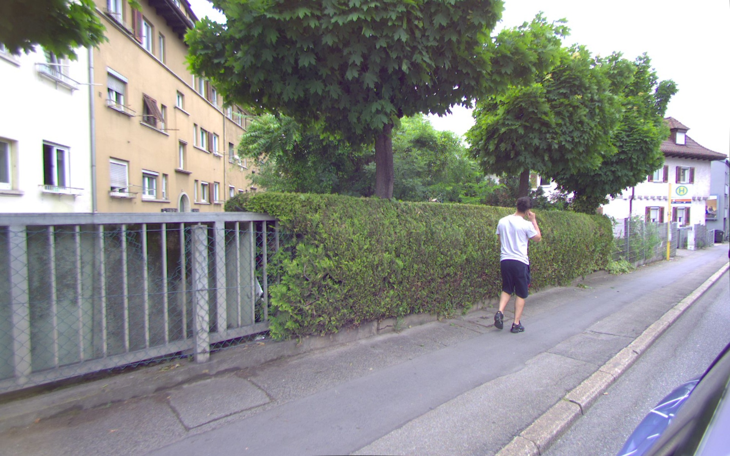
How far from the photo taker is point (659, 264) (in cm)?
1400

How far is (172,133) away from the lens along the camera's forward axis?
17.7 meters

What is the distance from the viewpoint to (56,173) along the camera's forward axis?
10.4 metres

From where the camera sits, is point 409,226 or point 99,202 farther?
point 99,202

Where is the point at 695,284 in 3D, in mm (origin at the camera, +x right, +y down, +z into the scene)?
(8416, 1467, 9478)

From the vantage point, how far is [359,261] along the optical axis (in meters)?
4.05

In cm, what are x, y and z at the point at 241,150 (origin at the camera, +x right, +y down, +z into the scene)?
(-399, -236, 1263)

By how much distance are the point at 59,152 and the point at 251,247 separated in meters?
10.6

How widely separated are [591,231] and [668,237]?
1181 centimetres

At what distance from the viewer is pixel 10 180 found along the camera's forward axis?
894 centimetres

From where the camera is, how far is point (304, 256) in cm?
366

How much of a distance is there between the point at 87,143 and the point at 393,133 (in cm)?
1140

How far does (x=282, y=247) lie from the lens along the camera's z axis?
3.73 metres

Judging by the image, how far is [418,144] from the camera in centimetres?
1248

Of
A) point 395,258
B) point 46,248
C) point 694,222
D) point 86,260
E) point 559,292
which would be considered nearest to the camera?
point 46,248

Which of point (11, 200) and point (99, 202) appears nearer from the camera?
point (11, 200)

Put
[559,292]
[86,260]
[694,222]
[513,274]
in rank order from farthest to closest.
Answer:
[694,222], [559,292], [513,274], [86,260]

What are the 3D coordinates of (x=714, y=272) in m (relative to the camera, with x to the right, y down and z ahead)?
(11.40, 1.52, 12.11)

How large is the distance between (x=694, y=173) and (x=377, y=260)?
113ft

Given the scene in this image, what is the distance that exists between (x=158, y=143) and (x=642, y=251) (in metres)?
19.8

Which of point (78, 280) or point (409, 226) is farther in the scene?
point (409, 226)

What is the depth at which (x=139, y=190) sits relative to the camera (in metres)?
14.2

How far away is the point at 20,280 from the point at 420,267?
3.77 m
